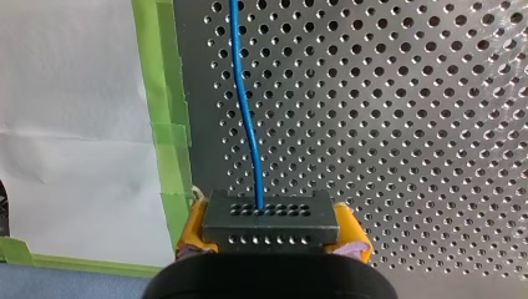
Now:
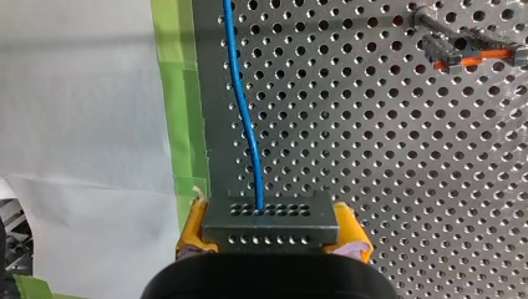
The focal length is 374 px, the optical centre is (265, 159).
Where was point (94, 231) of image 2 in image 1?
[70, 186]
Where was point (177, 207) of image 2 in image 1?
[157, 158]
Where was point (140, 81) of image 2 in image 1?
[110, 17]
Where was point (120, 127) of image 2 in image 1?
[91, 71]
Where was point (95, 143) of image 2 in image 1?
[66, 90]
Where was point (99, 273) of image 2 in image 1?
[78, 231]
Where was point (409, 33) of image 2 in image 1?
out of view
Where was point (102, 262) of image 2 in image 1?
[81, 219]
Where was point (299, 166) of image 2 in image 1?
[283, 108]
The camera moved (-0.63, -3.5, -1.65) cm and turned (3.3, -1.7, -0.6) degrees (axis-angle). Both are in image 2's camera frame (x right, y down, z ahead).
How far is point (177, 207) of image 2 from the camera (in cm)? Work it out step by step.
Match in image 1: (157, 158)
Lens distortion: small
Without the rotation = (157, 158) rotated by (-3.3, 1.7, 0.6) degrees = (169, 178)
Parallax in y = 178 − 207 = -29 px
Pixels from centre = 178 − 159 = 19 px
Depth = (focal length × move down − pixels from centre × move ahead) / parallax = (374 × (-3.5) − 19 × (-1.65)) / (-29) = (-1309 − (-31.35)) / (-29) = -1277.65 / (-29) = 44.1 cm
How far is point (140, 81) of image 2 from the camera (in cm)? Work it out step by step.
Match in image 1: (110, 17)
Lens distortion: small
Without the rotation = (110, 17) rotated by (-3.3, 1.7, 0.6) degrees = (127, 41)
Parallax in y = 41 − 81 = -40 px
Pixels from centre = 41 − 159 = -118 px
Depth = (focal length × move down − pixels from centre × move ahead) / parallax = (374 × (-3.5) − (-118) × (-1.65)) / (-40) = (-1309 − 194.7) / (-40) = -1503.7 / (-40) = 37.6 cm
